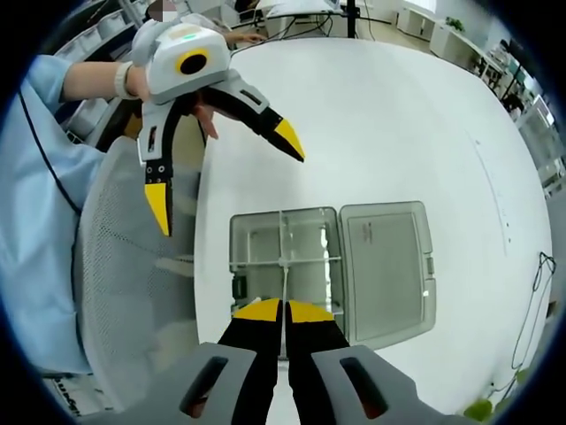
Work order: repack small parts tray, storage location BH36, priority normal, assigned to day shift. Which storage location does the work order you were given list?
BH36
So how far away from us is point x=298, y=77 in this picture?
roughly 327 mm
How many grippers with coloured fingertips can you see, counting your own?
There are two grippers in view.
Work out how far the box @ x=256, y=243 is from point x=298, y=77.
roughly 358 mm
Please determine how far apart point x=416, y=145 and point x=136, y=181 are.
roughly 442 mm
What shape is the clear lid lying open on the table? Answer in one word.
Rectangular
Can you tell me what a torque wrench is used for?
It is used to tighten a bolt or nut to a specific torque.
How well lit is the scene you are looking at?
Brightly lit
